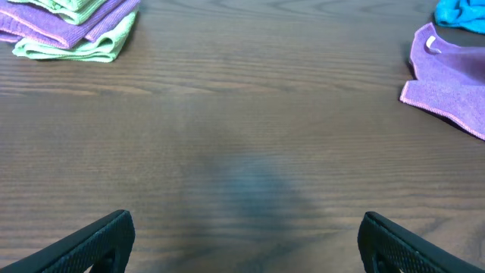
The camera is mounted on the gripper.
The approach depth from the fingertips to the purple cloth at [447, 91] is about 26 cm.
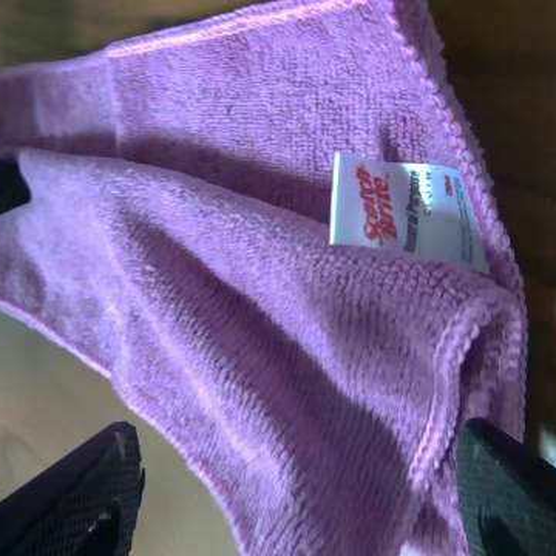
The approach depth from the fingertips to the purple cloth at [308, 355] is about 3 cm.
